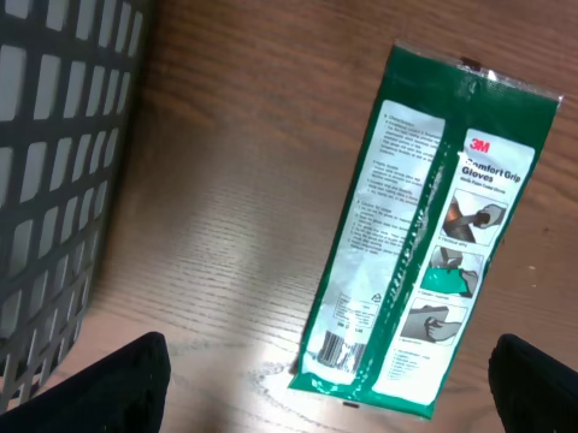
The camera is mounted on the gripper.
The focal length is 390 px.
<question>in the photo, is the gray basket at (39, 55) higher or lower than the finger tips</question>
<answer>higher</answer>
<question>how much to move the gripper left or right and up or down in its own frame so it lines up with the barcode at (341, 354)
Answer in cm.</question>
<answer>right: 1.3, then down: 18.5</answer>
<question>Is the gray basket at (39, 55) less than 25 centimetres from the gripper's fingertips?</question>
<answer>yes</answer>
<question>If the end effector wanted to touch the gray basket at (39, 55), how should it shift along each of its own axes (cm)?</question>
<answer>left: 10.9, then up: 6.2, then forward: 8.8</answer>
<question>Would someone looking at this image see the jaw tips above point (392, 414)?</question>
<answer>yes</answer>
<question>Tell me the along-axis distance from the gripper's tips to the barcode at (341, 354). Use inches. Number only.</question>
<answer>7.2</answer>
